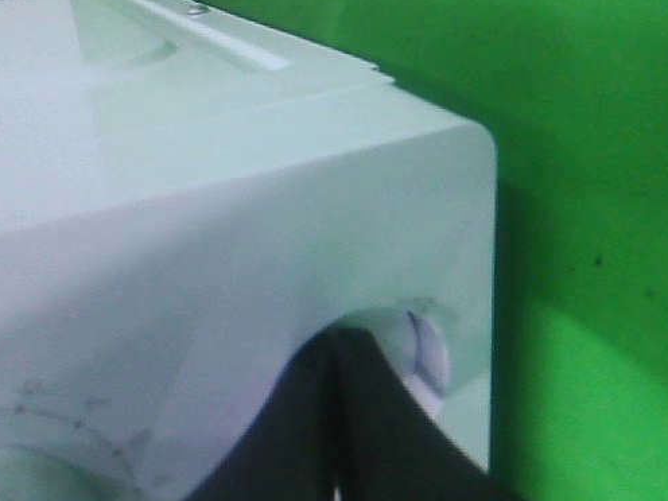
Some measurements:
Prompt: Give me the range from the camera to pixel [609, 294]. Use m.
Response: 0.116 m

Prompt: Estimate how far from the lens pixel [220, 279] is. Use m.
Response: 0.094 m

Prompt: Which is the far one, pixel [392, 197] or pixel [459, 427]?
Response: pixel [459, 427]

